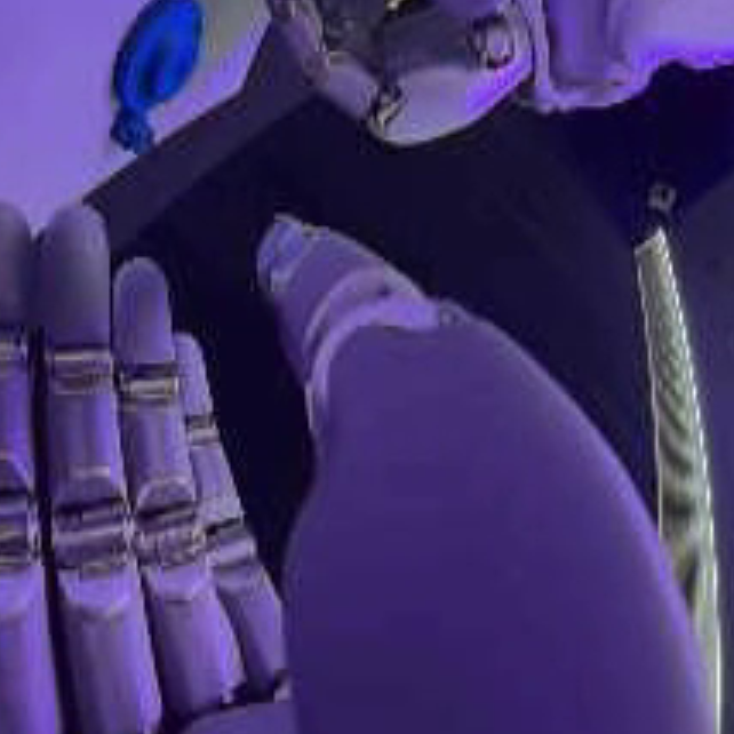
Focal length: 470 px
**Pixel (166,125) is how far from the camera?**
around 304 millimetres

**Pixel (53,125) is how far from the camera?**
around 181 millimetres

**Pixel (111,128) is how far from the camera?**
around 234 millimetres

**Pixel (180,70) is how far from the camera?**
around 232 millimetres

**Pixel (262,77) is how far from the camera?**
around 432 millimetres

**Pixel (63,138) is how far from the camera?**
around 196 millimetres

